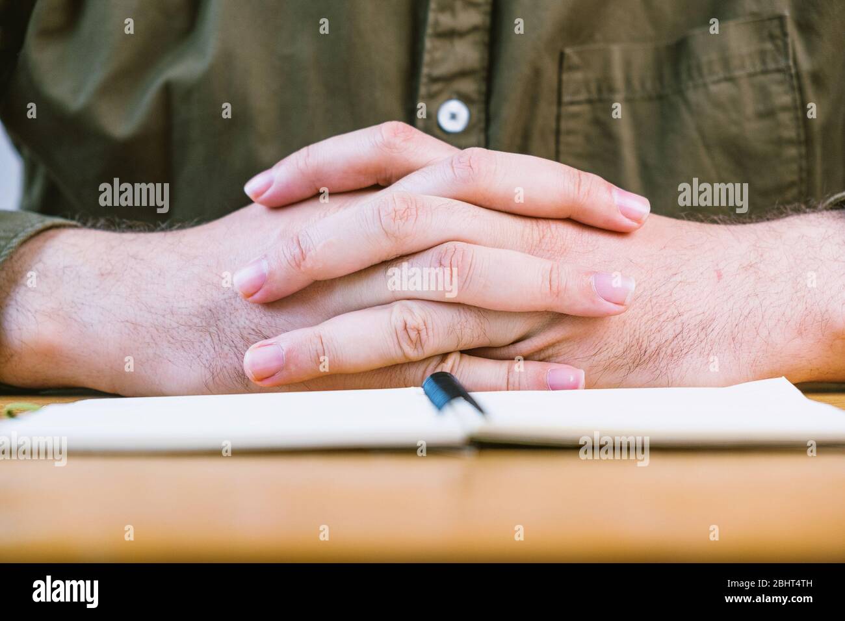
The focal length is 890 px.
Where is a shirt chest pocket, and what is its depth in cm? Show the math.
Location: (688, 117)
Edges: (558, 112), (801, 120)
Apparent span = sqrt((801 - 558)**2 + (120 - 112)**2) = 243 px
Physical span ~ 10.8 cm
Depth = focal length * physical span / apparent span = 890 * 10.8 / 243 = 39.6 cm
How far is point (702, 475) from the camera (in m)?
0.208
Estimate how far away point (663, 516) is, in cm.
20.2
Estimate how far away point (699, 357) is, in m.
0.303
